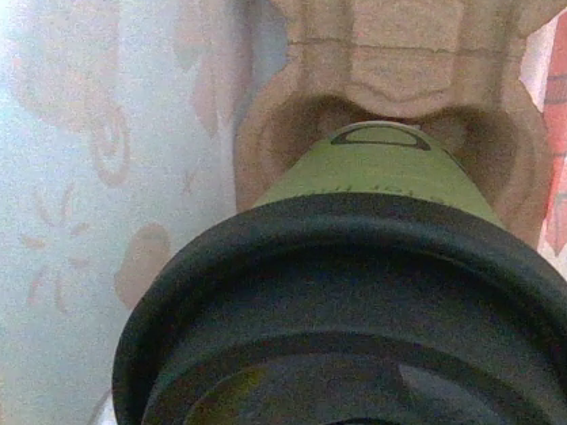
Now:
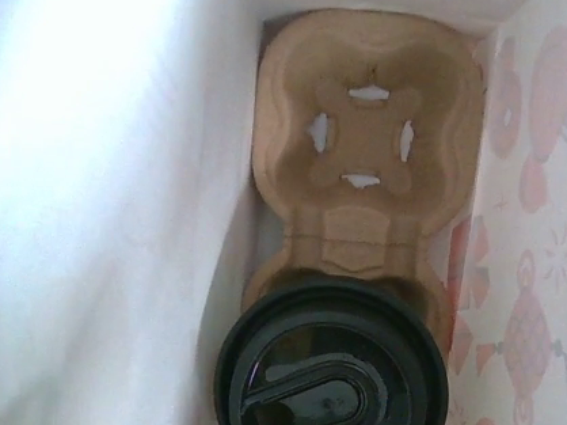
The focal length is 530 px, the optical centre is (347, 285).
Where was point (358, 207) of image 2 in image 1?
out of view
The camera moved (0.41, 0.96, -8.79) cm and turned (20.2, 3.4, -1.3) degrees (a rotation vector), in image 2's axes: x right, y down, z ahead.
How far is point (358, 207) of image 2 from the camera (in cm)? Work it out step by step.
Same point in image 1: out of view, so can't triangulate
Depth by eye ≈ 26.1 cm
